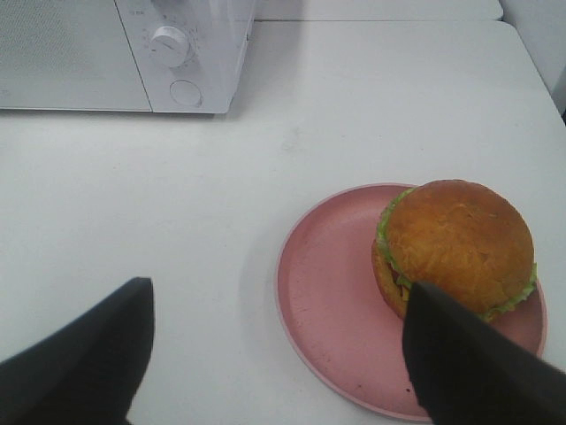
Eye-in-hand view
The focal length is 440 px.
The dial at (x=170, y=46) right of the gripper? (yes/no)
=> no
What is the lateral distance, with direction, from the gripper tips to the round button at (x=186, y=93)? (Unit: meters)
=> It's 0.10 meters left.
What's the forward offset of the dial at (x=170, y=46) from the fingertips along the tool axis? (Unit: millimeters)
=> 360 millimeters or so.
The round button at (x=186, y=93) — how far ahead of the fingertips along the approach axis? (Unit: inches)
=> Still 16 inches.
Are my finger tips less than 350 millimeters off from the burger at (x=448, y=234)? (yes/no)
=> yes
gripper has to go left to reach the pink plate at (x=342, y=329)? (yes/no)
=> no
